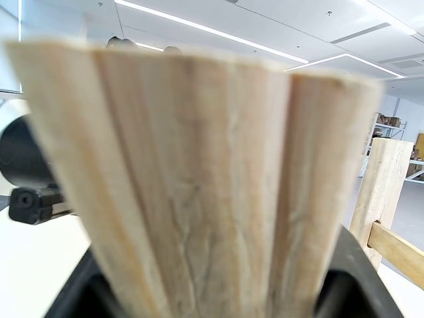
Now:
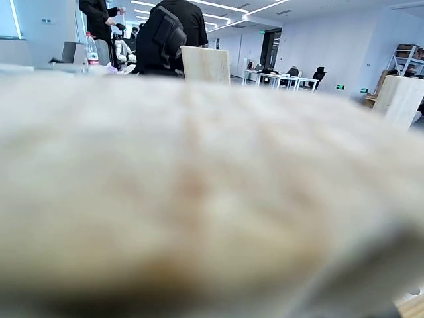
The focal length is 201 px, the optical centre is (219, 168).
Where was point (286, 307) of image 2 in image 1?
out of view
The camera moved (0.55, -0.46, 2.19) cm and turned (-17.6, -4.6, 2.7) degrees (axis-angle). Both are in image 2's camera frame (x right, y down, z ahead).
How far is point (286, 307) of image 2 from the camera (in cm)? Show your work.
In image 1: out of view, so can't triangulate
Depth by eye ≈ 6.2 cm
